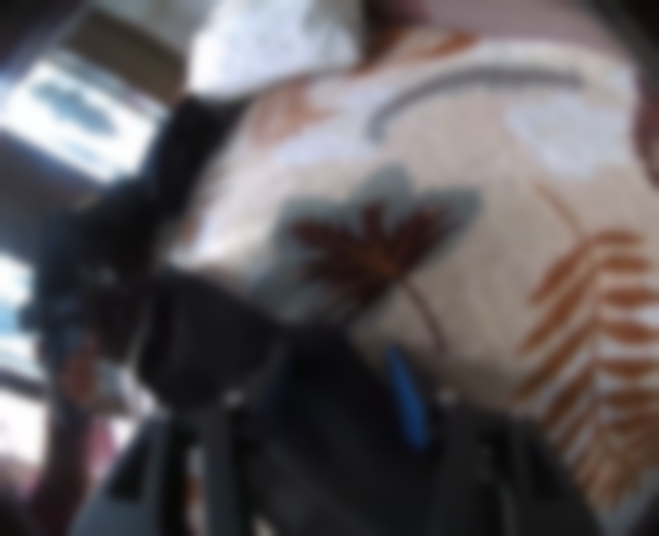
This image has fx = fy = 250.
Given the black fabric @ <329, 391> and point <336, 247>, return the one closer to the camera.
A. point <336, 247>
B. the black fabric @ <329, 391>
B
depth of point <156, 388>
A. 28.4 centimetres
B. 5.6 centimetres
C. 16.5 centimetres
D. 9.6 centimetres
C
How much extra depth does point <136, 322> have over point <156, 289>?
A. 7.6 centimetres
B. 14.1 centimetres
B
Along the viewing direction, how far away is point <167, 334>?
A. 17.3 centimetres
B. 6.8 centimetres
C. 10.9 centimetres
A
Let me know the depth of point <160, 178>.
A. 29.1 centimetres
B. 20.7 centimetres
A
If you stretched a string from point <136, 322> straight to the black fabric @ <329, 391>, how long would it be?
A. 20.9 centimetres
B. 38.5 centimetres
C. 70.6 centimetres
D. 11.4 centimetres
B
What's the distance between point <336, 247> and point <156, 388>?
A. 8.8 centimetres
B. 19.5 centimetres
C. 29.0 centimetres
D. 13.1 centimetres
B
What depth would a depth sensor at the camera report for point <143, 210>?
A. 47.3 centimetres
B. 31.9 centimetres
B
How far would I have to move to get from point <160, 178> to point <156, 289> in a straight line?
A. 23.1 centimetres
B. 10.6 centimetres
A
